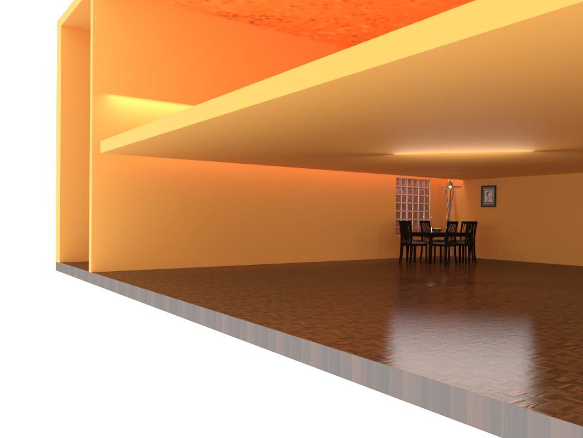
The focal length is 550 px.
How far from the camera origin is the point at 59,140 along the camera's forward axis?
384 inches

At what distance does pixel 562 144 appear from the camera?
6462 millimetres

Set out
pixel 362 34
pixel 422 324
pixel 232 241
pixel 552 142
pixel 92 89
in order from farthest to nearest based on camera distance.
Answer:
1. pixel 362 34
2. pixel 232 241
3. pixel 92 89
4. pixel 552 142
5. pixel 422 324

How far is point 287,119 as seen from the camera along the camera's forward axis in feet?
16.2

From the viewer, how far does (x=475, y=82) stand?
3560 mm

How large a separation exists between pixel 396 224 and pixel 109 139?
6.53m

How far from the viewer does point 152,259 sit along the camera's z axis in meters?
8.60

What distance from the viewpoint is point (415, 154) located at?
24.6 feet

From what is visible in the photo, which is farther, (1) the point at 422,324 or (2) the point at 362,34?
(2) the point at 362,34

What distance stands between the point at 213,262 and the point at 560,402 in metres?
7.18

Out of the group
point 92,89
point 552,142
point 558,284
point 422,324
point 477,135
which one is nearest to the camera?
point 422,324

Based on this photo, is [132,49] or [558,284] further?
[132,49]

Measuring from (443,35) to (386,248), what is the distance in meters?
8.96

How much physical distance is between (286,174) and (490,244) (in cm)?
484

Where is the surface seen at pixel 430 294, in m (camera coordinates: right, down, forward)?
(1.52, 0.83, 6.04)

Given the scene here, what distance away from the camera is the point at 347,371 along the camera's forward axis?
3391 millimetres

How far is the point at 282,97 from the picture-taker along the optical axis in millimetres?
4039

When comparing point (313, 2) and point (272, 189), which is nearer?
point (313, 2)

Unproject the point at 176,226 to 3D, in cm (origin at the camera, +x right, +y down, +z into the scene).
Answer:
(-186, 13, 883)

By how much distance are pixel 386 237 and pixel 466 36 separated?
29.6 feet

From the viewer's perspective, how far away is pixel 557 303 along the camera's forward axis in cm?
556

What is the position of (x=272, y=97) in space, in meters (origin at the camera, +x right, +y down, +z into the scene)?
(-0.14, -0.91, 4.11)

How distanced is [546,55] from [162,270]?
21.9 ft
